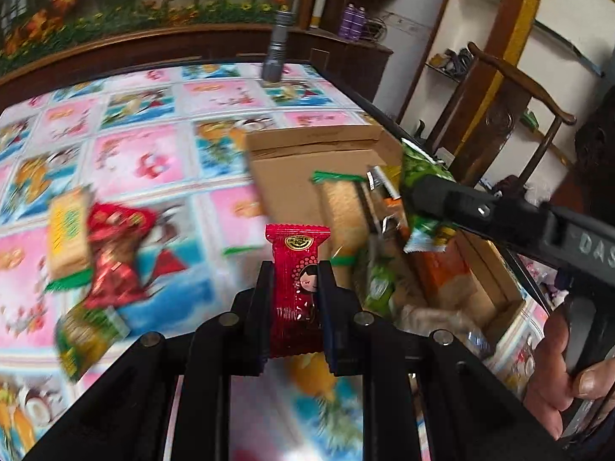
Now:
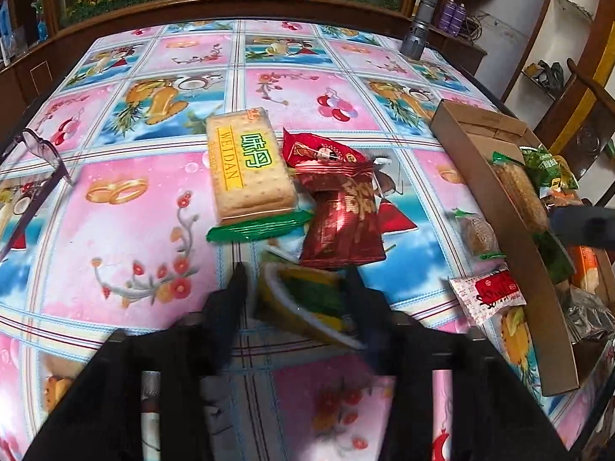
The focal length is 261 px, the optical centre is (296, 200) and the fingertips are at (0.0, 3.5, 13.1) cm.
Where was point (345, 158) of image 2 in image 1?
[127, 220]
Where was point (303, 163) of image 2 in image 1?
[98, 229]
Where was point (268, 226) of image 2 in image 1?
[78, 279]
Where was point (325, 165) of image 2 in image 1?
[110, 229]
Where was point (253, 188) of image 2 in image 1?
[66, 253]
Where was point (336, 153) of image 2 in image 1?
[122, 216]
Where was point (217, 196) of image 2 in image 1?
[51, 261]
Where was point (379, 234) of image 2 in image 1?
[142, 279]
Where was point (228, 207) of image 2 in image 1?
[56, 268]
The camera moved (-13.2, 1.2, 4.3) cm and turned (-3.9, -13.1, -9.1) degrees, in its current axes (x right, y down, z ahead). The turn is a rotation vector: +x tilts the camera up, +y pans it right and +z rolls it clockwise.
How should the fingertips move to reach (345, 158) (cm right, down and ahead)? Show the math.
In image 1: (127, 220)
Lens distortion: too large to triangulate
Depth by eye: about 17.7 cm
Right of the camera = (x - centre x) * depth / focal length = (345 - 296) * 17.7 / 261 = 3.3 cm
Down from the camera = (y - centre y) * depth / focal length = (158 - 200) * 17.7 / 261 = -2.8 cm
Offset = (right, down, depth) - fingertips = (3.3, -2.8, 17.7) - (0.0, 3.5, 13.1) = (3.3, -6.3, 4.6) cm
Is that point where the fingertips would close? no
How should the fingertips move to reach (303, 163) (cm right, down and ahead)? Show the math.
In image 1: (98, 229)
Lens distortion: too large to triangulate
Depth by eye: about 16.7 cm
Right of the camera = (x - centre x) * depth / focal length = (303 - 296) * 16.7 / 261 = 0.4 cm
Down from the camera = (y - centre y) * depth / focal length = (163 - 200) * 16.7 / 261 = -2.4 cm
Offset = (right, down, depth) - fingertips = (0.4, -2.4, 16.7) - (0.0, 3.5, 13.1) = (0.4, -5.9, 3.6) cm
Is that point where the fingertips would close? no
